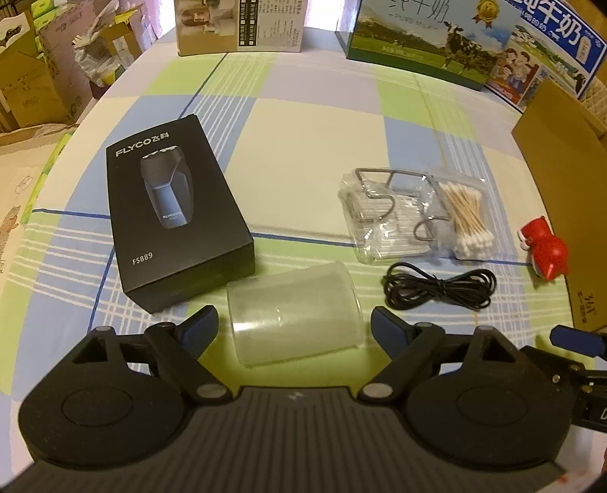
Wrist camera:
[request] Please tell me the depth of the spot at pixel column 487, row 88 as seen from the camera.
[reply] approximately 413 mm
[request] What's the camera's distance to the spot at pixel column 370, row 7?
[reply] approximately 279 mm
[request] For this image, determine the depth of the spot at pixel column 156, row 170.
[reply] approximately 168 mm
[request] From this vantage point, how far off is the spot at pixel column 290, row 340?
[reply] approximately 147 mm
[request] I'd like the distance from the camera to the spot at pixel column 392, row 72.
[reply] approximately 358 mm
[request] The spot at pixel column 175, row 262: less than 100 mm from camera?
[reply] nope
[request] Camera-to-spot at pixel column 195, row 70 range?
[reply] approximately 307 mm
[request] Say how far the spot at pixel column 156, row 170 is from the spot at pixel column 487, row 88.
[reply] approximately 601 mm
